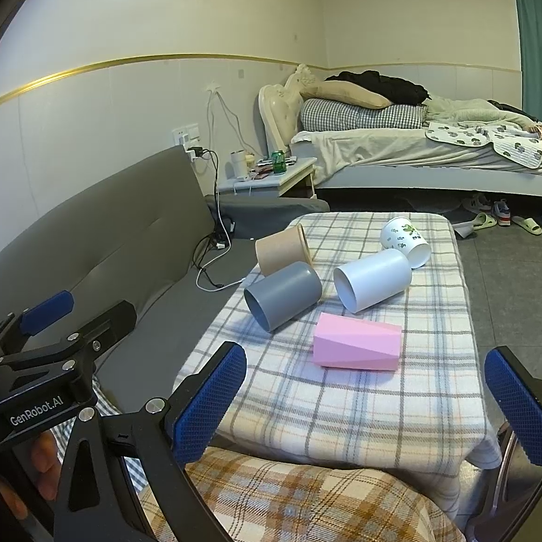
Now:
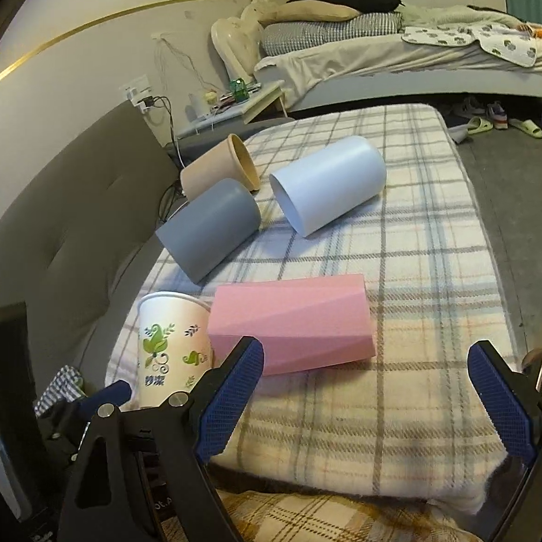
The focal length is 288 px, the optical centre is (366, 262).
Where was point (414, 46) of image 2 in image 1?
[435, 144]
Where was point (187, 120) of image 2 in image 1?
[226, 177]
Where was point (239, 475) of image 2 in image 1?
[300, 458]
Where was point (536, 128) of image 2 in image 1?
[535, 225]
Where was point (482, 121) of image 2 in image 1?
[487, 217]
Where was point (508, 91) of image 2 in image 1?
[513, 190]
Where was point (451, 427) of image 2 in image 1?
[442, 428]
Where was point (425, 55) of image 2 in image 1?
[444, 153]
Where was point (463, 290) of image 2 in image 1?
[453, 356]
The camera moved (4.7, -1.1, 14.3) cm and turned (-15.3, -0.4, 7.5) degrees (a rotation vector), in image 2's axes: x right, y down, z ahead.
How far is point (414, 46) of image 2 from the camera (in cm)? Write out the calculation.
In image 1: (435, 144)
Lens distortion: too large to triangulate
Depth ≈ 113.0 cm
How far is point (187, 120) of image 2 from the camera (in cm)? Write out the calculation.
In image 1: (226, 177)
Lens distortion: too large to triangulate
Depth ≈ 107.2 cm
